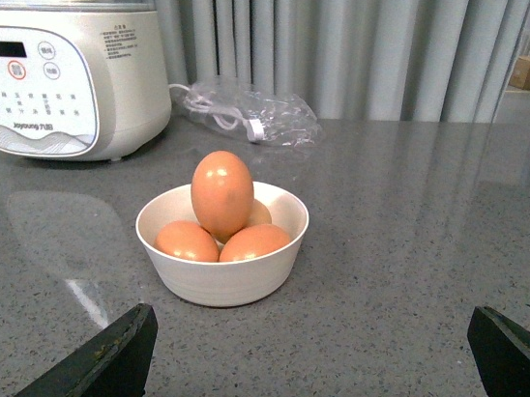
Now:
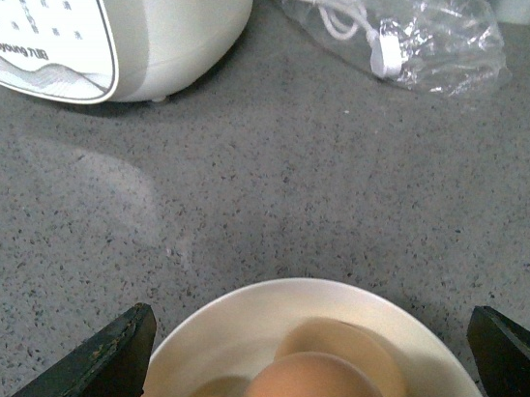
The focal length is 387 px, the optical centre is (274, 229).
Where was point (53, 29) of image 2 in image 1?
[61, 111]
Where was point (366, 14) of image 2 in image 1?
[240, 112]
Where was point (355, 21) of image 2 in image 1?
[235, 118]
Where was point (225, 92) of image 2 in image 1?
[159, 154]
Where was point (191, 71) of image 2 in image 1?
[139, 139]
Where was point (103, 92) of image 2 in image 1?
[86, 146]
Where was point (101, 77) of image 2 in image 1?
[86, 137]
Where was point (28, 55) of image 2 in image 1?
[39, 129]
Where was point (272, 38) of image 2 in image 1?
[184, 131]
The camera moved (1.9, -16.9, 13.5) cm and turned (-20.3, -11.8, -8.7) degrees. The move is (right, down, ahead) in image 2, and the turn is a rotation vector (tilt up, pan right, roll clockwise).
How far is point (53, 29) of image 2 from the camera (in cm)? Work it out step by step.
Match in image 1: (61, 111)
Lens distortion: small
Corrected for the turn = (61, 111) rotated by (20.3, 11.8, 8.7) degrees = (157, -76)
Shift in y = -76 − 29 = -105 px
Pixels from centre = -76 − 229 = -305 px
Depth = (focal length × move down − pixels from centre × move ahead) ÷ shift = (387 × (-16.9) − (-305) × 13.5) ÷ (-105) = (-6540.3 − (-4117.5)) ÷ (-105) = -2422.8 ÷ (-105) = 23.1 cm
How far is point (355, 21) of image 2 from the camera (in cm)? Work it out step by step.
Match in image 1: (235, 118)
Lens distortion: small
Corrected for the turn = (235, 118) rotated by (20.3, 11.8, 8.7) degrees = (349, -56)
Shift in y = -56 − 21 = -77 px
Pixels from centre = -56 − 229 = -285 px
Depth = (focal length × move down − pixels from centre × move ahead) ÷ shift = (387 × (-16.9) − (-285) × 13.5) ÷ (-77) = (-6540.3 − (-3847.5)) ÷ (-77) = -2692.8 ÷ (-77) = 35.0 cm
